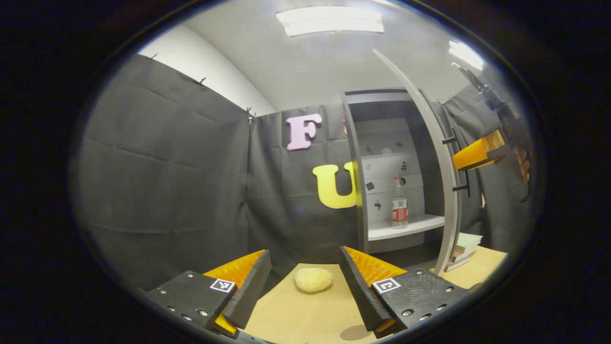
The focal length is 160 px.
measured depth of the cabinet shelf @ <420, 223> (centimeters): 47.8
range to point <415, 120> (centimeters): 62.4
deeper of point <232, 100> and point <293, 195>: point <232, 100>
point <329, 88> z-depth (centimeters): 219.3
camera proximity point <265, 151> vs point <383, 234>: point <383, 234>
